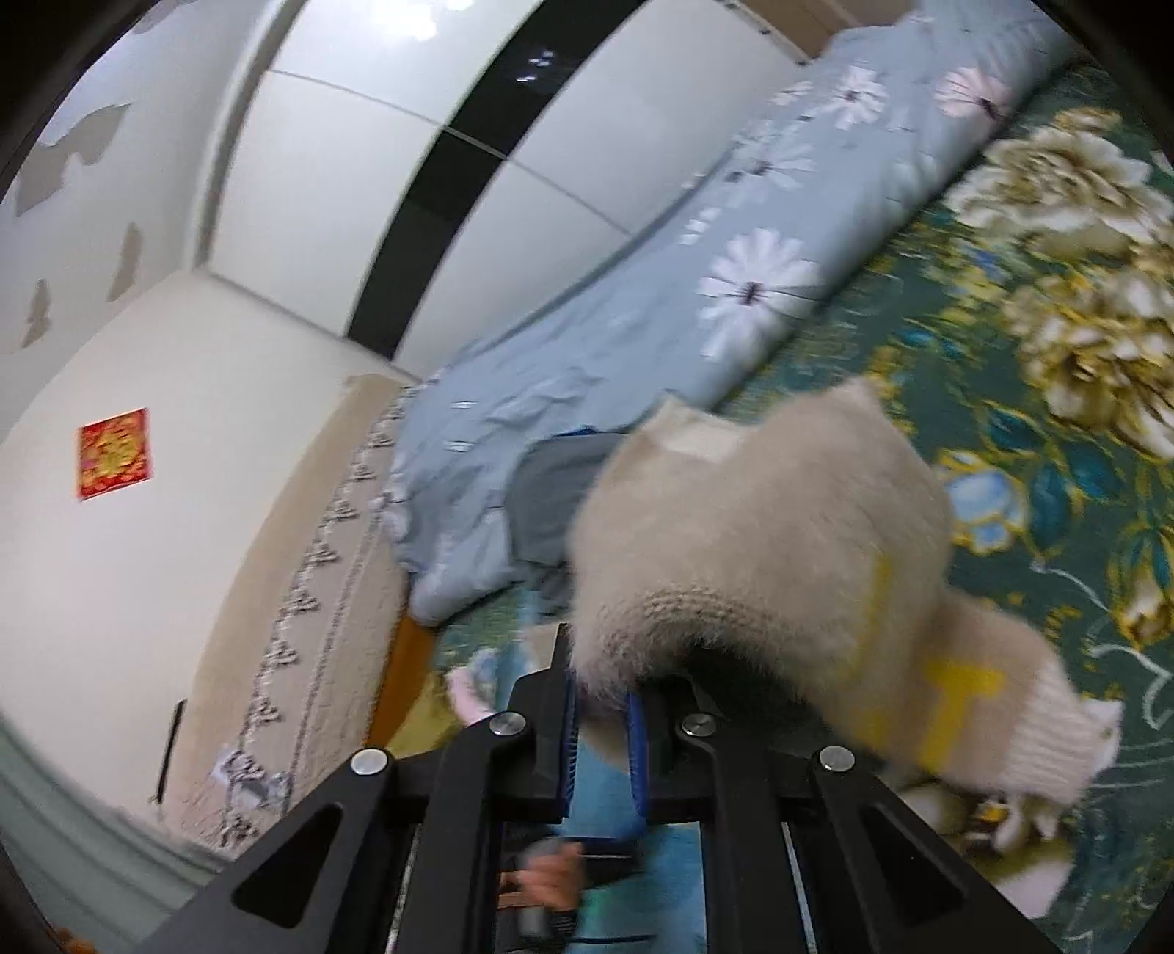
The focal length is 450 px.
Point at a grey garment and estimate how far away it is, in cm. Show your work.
Position in the image: (548, 488)
Edge pixels: (525, 584), (574, 434)
Size in the image = sqrt((574 - 525)^2 + (584 - 434)^2) = 158 px
Real size: about 22.0 cm
Depth = focal length * real size / size in the image = 450 * 22.0 / 158 = 62.7 cm
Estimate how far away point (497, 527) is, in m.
0.937
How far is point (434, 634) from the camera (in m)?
1.227
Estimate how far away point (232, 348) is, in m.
1.361
